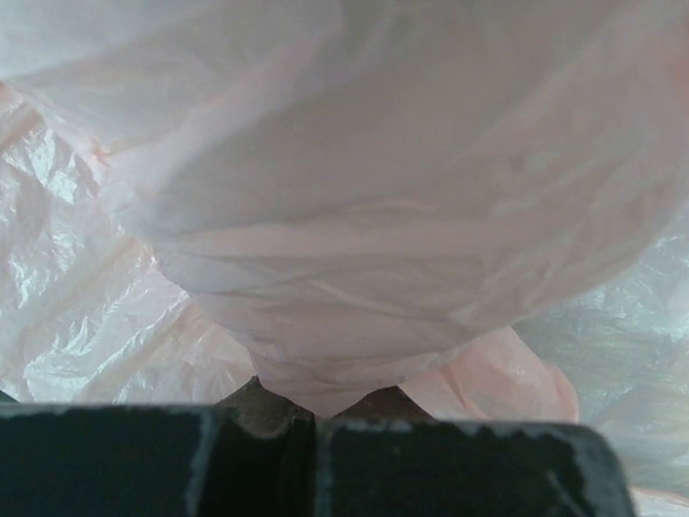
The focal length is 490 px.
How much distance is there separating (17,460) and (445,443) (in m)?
0.028

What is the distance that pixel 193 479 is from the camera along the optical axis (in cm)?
3.2

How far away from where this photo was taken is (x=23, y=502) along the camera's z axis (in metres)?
0.031

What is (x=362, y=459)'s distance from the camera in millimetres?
32

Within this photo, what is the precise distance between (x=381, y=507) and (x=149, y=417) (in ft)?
0.056

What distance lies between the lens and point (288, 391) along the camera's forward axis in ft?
0.281

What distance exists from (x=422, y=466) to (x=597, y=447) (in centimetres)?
1.2

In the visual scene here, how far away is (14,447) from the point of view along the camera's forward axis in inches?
1.29

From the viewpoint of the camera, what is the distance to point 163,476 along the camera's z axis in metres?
0.031

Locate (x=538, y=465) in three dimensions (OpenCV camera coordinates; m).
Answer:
(0.013, 0.014, 0.031)

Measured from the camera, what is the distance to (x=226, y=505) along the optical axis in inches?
1.55

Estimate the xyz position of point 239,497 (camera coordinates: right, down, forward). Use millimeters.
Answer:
(-9, 21, 43)

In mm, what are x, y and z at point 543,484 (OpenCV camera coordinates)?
(13, 14, 31)

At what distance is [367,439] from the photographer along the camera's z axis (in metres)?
0.033

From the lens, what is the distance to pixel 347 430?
33 millimetres
